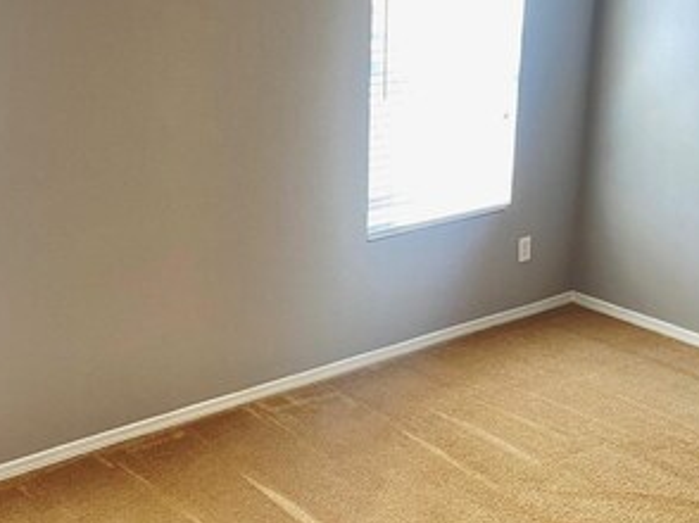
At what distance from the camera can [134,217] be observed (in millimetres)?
3409

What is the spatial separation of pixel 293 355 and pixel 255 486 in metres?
0.80

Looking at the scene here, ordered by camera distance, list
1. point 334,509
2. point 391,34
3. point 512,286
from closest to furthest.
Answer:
point 334,509 → point 391,34 → point 512,286

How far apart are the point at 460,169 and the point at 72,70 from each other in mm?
1874

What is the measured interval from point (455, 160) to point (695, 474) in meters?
1.63

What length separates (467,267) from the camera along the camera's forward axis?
14.9 ft

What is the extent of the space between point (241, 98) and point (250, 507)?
140 centimetres

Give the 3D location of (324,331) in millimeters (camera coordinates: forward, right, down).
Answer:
(4085, -104, 281)

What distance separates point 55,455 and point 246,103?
1.39 metres

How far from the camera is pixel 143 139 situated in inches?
132

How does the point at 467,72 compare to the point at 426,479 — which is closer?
the point at 426,479

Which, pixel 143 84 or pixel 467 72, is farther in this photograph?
pixel 467 72

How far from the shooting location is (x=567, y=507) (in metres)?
3.23

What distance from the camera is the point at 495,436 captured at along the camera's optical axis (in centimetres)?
369

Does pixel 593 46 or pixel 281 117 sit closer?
pixel 281 117

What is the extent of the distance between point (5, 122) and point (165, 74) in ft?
1.86

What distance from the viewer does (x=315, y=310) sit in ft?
13.2

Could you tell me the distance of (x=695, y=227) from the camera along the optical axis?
14.6 feet

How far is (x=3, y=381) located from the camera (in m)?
3.26

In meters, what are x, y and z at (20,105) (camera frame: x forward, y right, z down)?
(3.07, -1.01, -0.48)

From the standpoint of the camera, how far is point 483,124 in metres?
4.48

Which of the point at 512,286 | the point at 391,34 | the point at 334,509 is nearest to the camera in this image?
the point at 334,509

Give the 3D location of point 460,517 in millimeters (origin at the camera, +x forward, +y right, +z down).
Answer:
(3168, 335, 785)
